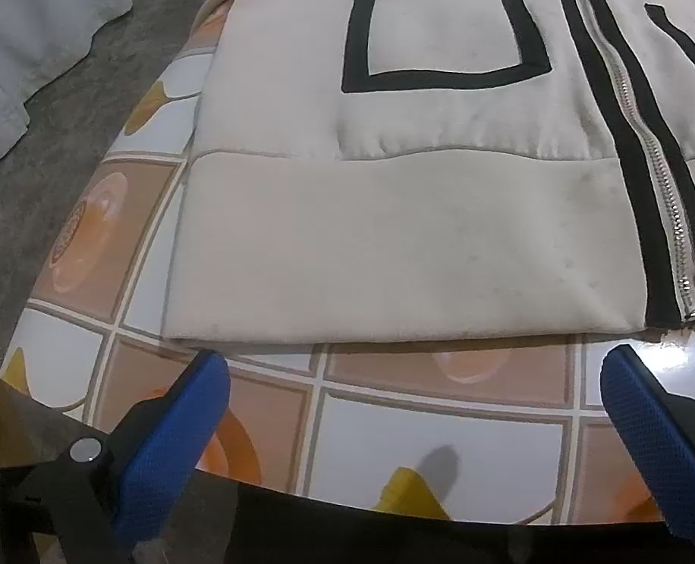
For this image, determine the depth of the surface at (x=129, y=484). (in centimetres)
7.2 cm.
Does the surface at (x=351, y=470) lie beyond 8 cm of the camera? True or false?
True.
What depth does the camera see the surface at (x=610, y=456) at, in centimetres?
15.3 cm.
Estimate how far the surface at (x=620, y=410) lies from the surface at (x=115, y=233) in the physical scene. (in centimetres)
22.7 cm.
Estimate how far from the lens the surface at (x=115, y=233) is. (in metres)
0.219 m.
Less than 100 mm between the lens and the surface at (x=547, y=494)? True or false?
False.
